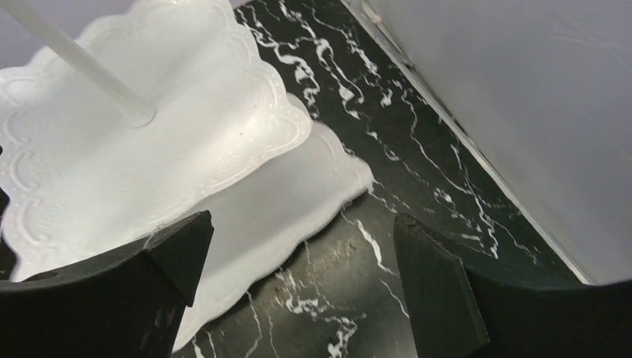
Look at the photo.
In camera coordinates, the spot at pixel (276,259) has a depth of 32.5cm.
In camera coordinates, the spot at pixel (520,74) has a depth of 27.5cm.
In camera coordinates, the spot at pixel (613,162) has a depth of 24.1cm.
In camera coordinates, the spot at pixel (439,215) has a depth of 33.2cm.
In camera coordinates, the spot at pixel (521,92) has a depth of 28.3cm.
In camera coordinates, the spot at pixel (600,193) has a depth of 26.4cm.
